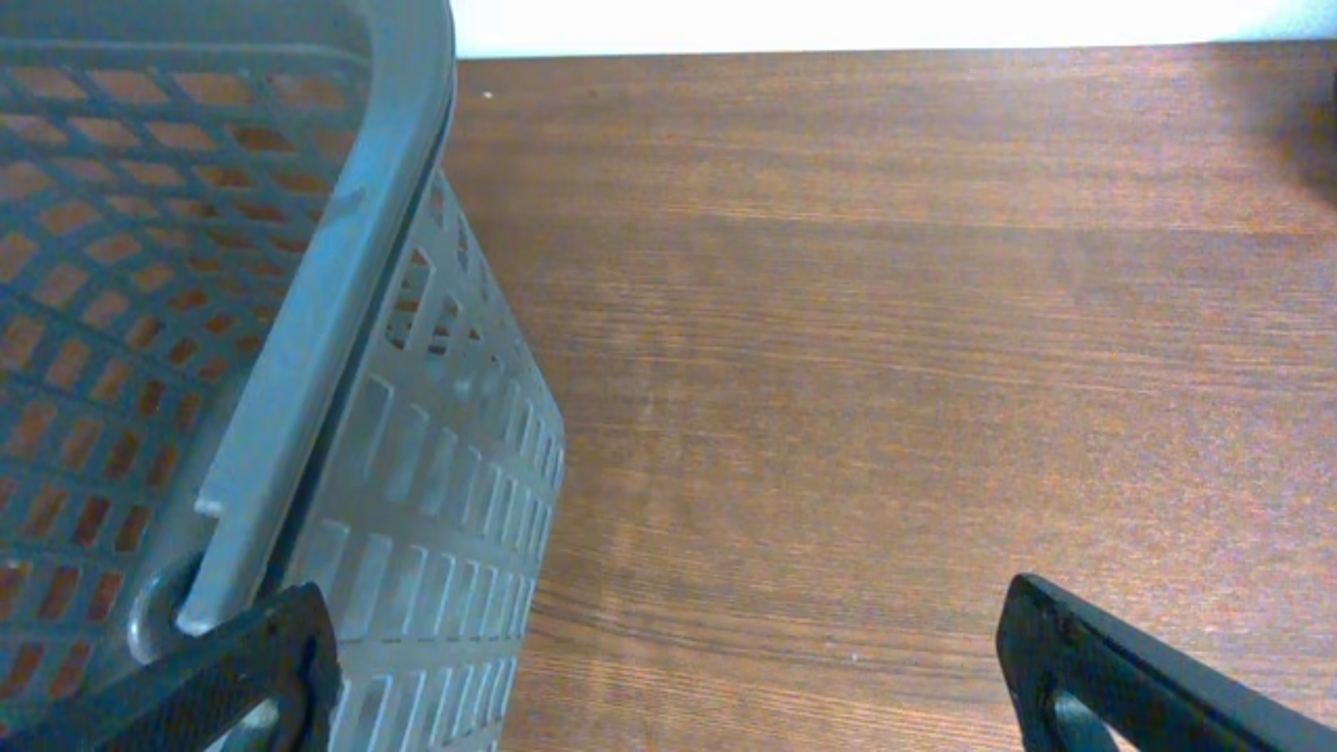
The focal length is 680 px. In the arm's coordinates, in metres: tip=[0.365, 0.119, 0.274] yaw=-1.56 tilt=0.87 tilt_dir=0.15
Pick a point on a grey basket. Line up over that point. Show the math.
Grey basket: pixel (280, 420)
Where the gripper would land: (757, 655)
Gap right in the image ≈ -0.069 m
Gap up in the image ≈ 0.033 m
Image right, in the arm's axes = (cos(yaw), sin(yaw)) = (cos(-1.56), sin(-1.56)) = (0.011, -1.000)
Image up, in the arm's axes = (-sin(yaw), cos(yaw)) = (1.000, 0.011)
Move = gap right × image right + gap up × image up = -0.069 × (0.011, -1.000) + 0.033 × (1.000, 0.011) = (0.032, 0.069) m
New position = tip + move = (0.365, 0.119) + (0.032, 0.069) = (0.397, 0.188) m
Length of the move = √(0.032² + 0.069²) = 0.076 m
Lined up to begin with (within 0.02 m)? 0.076 ≥ 0.02, so no
